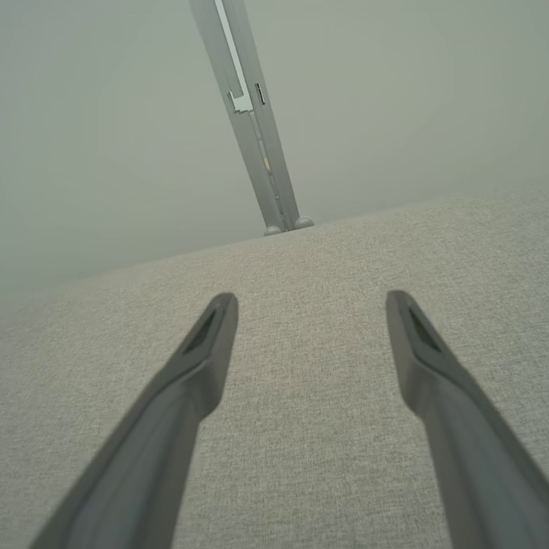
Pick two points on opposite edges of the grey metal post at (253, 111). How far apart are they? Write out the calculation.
Real size ~ 8.0 cm
Edge pixels: (229, 120), (272, 106)
Size in the image = sqrt((272 - 229)**2 + (120 - 106)**2) = 45 px
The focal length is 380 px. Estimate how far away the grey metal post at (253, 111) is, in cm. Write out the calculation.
Depth = focal length * real size / size in the image = 380 * 8.0 / 45 = 67.6 cm
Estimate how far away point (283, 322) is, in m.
0.302
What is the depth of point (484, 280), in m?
0.291
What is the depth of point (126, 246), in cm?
80.0
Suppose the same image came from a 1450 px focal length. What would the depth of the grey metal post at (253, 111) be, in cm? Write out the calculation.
Depth = focal length * real size / size in the image = 1450 * 8.0 / 45 = 257.8 cm
